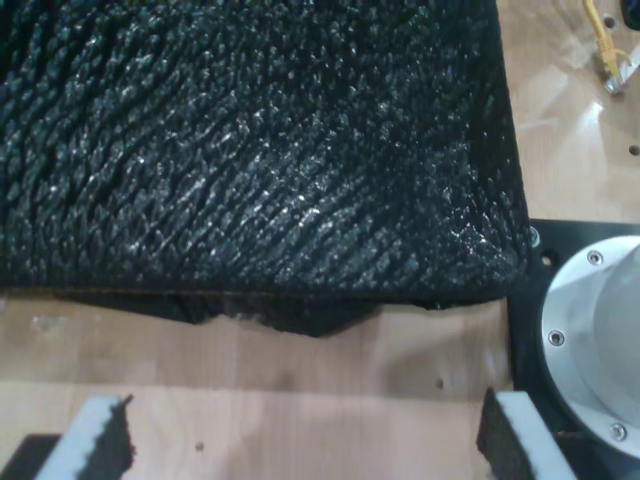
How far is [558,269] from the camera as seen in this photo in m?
0.347

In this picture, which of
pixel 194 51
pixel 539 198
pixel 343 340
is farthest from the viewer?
pixel 539 198

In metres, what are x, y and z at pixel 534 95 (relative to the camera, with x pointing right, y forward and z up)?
(0.138, 0.397, 0.096)

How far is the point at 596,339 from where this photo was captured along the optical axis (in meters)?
0.308

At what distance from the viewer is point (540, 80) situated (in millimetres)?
402

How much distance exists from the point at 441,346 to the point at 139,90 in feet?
0.669

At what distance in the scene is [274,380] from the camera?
1.075ft

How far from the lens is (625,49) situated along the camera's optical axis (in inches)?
16.24

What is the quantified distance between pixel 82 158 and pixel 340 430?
0.604ft

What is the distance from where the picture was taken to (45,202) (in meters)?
0.256

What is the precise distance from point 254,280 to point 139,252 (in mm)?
49

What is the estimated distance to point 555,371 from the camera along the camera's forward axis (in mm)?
322

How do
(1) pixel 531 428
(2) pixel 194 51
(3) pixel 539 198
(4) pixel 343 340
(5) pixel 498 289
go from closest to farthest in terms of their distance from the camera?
(1) pixel 531 428, (5) pixel 498 289, (2) pixel 194 51, (4) pixel 343 340, (3) pixel 539 198

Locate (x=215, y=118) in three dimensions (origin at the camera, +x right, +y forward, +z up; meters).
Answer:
(-0.047, 0.274, 0.057)

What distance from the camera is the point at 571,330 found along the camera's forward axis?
0.330 meters

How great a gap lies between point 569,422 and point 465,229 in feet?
0.437

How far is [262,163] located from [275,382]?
0.125m

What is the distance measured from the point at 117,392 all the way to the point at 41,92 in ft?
0.506

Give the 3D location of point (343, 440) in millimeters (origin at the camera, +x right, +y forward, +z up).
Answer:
(12, 319, -102)

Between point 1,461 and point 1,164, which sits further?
point 1,461

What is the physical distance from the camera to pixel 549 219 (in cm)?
36.7

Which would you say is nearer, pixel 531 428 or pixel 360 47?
pixel 531 428

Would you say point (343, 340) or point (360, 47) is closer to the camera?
point (360, 47)
